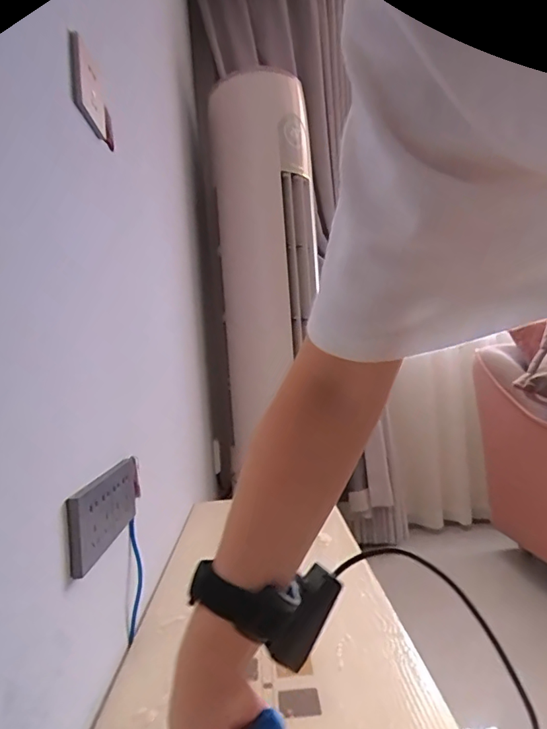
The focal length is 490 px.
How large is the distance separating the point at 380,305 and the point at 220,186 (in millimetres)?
1515

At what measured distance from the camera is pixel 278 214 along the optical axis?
5.429 ft

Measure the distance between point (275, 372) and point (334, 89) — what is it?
1255 millimetres

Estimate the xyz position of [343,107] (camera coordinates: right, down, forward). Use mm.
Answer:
(294, -1073, 2059)

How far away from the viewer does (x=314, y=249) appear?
176.3 cm

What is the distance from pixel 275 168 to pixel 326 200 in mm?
492

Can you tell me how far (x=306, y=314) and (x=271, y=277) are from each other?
184 millimetres

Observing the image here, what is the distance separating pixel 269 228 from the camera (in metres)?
1.637

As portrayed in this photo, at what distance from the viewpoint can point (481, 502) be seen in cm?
217.2

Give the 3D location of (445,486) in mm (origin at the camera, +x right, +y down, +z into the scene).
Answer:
(784, 555, 2243)

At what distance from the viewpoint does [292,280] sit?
170.3 centimetres

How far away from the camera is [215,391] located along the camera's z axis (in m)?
1.914

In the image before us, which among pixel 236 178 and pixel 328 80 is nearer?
pixel 236 178

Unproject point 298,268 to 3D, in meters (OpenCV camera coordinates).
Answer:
(0.086, -0.334, 1.713)

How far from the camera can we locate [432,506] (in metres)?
2.187

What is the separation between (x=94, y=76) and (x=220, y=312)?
1495mm

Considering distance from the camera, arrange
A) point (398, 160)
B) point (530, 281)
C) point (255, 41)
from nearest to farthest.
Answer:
point (398, 160), point (530, 281), point (255, 41)

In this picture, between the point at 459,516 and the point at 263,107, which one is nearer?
the point at 263,107

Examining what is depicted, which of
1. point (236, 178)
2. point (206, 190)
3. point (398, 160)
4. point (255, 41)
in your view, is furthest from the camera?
point (206, 190)

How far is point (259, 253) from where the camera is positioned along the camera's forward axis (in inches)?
64.02

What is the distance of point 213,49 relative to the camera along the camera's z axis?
207.8 cm

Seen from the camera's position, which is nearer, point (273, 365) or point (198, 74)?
point (273, 365)

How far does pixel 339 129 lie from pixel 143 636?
203.2 centimetres
